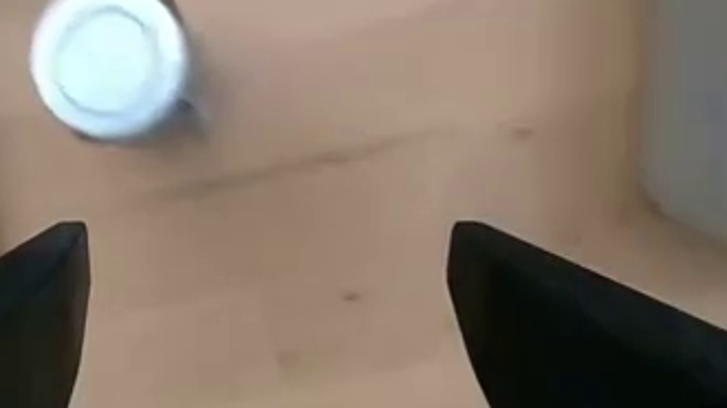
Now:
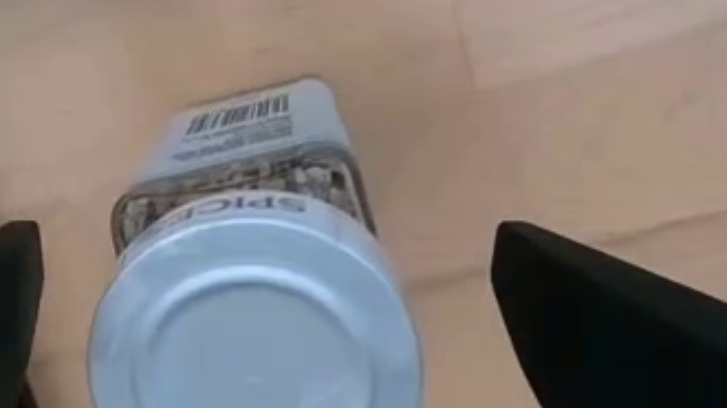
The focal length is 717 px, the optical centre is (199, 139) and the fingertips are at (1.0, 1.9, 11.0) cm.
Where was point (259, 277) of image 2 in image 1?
[115, 5]
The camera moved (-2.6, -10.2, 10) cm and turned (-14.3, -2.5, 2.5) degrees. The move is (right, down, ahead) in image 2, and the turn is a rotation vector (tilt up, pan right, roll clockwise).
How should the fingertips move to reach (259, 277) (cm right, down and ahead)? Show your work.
In image 1: (115, 5)
Lens distortion: small
Without the rotation = (115, 5) rotated by (14.3, 2.5, -2.5) degrees = (131, -189)
Shift in y = -189 - 277 = -466 px
Pixels from centre = -189 - 139 = -328 px
Depth = (focal length * move down - pixels from centre * move ahead) / shift = (717 * (-10.2) - (-328) * 10) / (-466) = (-7313.4 - (-3280)) / (-466) = -4033.4 / (-466) = 8.7 cm
Right of the camera = (x - centre x) * depth / focal length = (259 - 199) * 8.7 / 717 = 0.7 cm
Down from the camera = (y - centre y) * depth / focal length = (277 - 139) * 8.7 / 717 = 1.7 cm
From the fingertips = (right, down, depth) - fingertips = (0.7, 1.7, 8.7) - (1.0, 1.9, 11.0) = (-0.3, -0.2, -2.3) cm
Between the fingers? maybe
